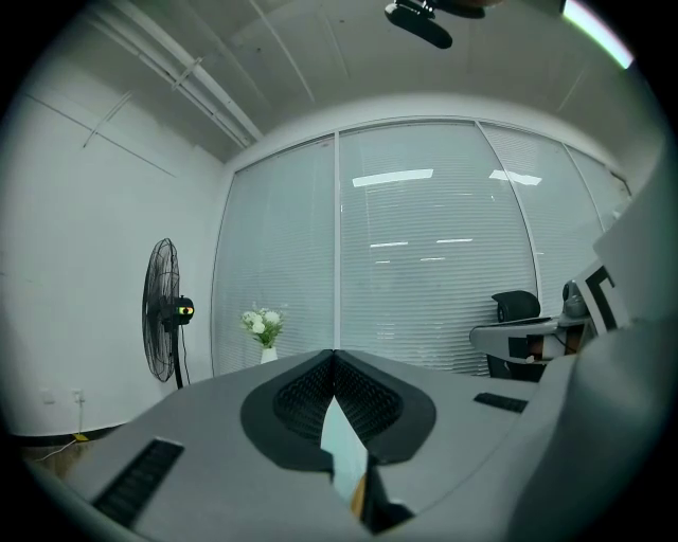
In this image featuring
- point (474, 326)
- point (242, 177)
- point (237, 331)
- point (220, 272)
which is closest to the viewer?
point (474, 326)

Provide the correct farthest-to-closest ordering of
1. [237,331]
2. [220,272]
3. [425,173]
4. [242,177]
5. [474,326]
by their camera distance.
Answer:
1. [242,177]
2. [220,272]
3. [237,331]
4. [425,173]
5. [474,326]

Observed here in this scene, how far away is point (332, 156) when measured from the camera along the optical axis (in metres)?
1.013

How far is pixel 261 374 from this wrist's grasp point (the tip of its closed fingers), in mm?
62

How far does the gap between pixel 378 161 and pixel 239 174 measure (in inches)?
53.48

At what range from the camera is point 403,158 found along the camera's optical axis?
2.820 ft

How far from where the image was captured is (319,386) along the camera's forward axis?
0.286 feet

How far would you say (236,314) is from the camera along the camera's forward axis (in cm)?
103.5

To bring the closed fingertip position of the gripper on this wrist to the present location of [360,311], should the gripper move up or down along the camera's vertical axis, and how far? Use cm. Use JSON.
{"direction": "down", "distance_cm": 15.2}

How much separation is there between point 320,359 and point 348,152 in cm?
126.7

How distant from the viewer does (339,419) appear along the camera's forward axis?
41.8 cm

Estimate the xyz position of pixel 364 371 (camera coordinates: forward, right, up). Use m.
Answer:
(0.078, 0.015, -0.054)

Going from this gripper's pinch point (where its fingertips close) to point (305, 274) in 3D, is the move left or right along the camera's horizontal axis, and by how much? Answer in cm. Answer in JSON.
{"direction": "left", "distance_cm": 19.5}

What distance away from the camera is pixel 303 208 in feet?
3.281

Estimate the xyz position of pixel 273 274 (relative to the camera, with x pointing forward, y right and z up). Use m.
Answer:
(0.983, -0.411, -0.022)

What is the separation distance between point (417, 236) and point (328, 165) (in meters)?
0.775

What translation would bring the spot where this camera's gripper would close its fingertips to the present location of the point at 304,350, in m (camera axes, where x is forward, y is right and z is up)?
(0.721, -0.195, -0.394)

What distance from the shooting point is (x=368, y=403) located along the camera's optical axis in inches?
2.79

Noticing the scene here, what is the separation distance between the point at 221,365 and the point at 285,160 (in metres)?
1.785

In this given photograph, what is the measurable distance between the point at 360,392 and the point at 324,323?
781 millimetres

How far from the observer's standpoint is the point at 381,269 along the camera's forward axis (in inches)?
31.30

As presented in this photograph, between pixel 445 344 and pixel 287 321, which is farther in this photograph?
pixel 287 321

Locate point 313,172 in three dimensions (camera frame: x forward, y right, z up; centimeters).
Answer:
(103.5, -17.9, 71.6)

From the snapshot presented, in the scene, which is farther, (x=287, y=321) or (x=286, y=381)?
(x=287, y=321)

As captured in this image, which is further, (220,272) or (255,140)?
(255,140)

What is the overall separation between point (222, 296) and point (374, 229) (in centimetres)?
122.7

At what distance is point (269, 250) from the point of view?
3.368 ft
